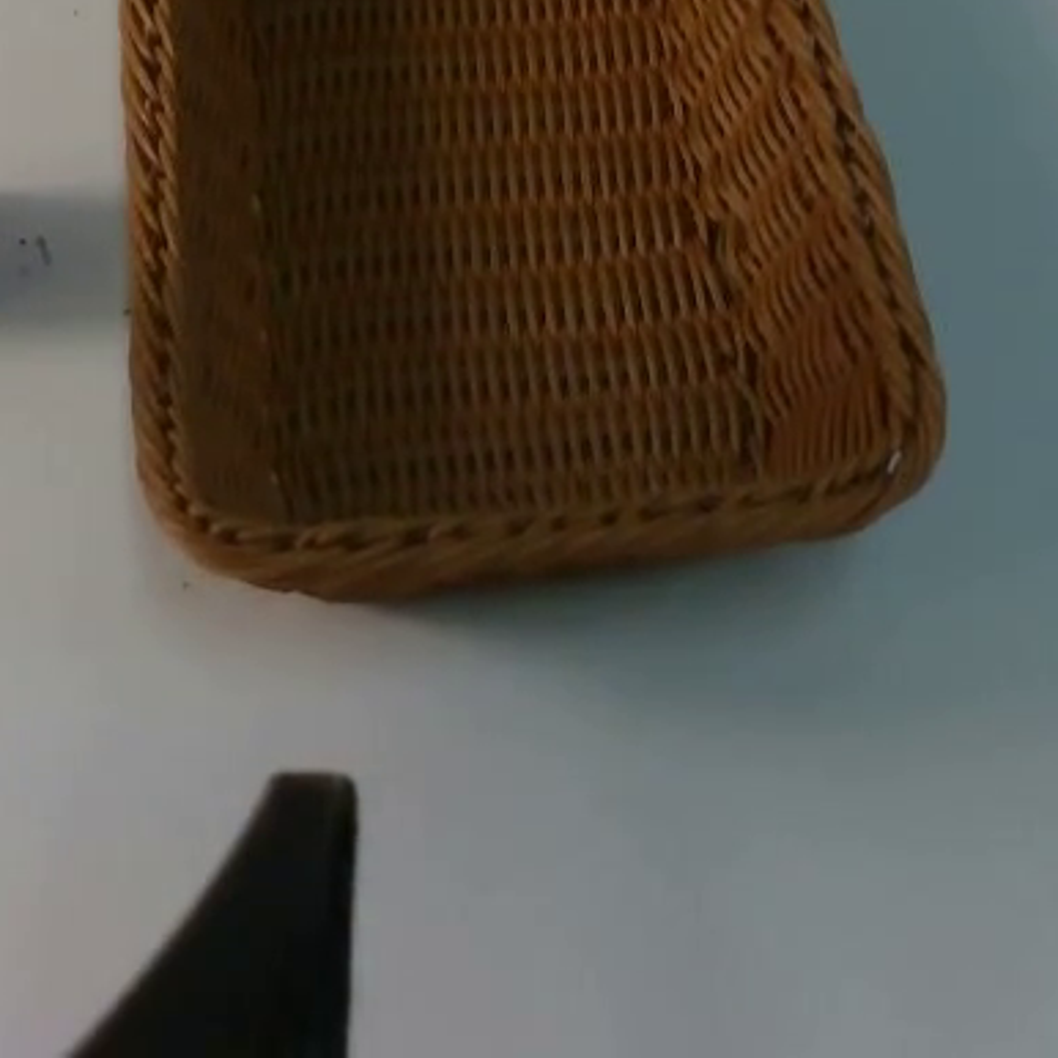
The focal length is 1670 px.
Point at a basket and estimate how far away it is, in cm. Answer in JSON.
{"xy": [524, 269], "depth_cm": 50.7}
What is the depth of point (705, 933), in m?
0.412
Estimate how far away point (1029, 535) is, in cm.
46.4
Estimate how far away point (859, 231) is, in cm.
43.7
